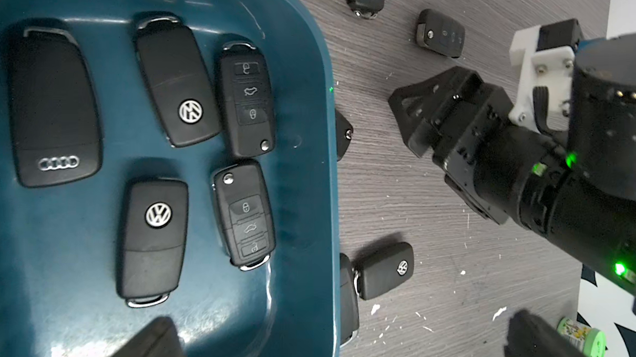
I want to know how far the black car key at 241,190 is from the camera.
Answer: 22.2 cm
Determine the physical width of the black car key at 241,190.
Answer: 3.1 cm
